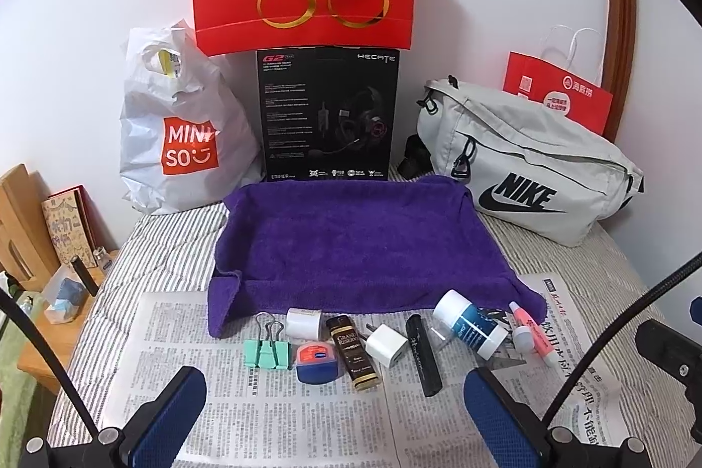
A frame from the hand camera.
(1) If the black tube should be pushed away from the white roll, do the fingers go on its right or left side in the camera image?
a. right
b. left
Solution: b
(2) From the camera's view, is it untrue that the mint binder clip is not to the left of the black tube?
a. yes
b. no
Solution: a
